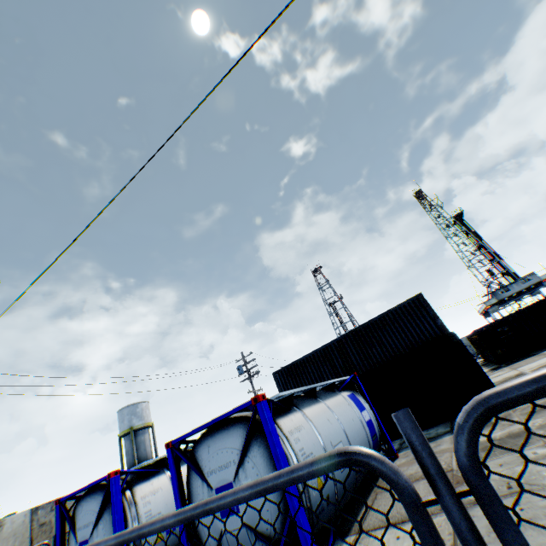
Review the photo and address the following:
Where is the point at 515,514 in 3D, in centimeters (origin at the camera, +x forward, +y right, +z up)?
(80, 71, -71)

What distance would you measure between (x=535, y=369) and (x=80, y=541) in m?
19.6

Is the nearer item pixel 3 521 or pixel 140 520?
pixel 140 520

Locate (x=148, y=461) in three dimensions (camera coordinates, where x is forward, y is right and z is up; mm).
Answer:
(8156, -3709, -5646)

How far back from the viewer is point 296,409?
682 cm

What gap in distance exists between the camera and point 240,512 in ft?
16.6

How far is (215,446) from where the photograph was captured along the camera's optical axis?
582 cm

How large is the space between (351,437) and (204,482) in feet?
13.5

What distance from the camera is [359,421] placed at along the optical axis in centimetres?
868

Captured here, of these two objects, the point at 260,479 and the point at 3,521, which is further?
the point at 3,521

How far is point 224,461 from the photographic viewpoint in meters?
5.53

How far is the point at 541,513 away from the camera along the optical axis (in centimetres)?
388

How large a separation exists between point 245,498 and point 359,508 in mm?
7668

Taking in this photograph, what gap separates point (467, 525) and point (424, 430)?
1366cm

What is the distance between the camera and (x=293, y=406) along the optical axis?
689cm

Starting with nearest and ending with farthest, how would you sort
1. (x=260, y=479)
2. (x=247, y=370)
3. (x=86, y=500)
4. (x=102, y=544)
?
(x=260, y=479) < (x=102, y=544) < (x=86, y=500) < (x=247, y=370)

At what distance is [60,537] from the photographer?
305 inches

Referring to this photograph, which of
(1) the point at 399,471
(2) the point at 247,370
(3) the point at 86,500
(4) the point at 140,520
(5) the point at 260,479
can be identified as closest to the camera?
(1) the point at 399,471

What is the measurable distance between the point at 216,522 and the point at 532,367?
58.5 feet

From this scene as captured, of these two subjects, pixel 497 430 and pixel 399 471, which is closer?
pixel 399 471

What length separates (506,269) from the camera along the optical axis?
5088cm

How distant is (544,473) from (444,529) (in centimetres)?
209

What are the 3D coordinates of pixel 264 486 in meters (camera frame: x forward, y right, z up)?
(1.18, -0.04, -0.92)
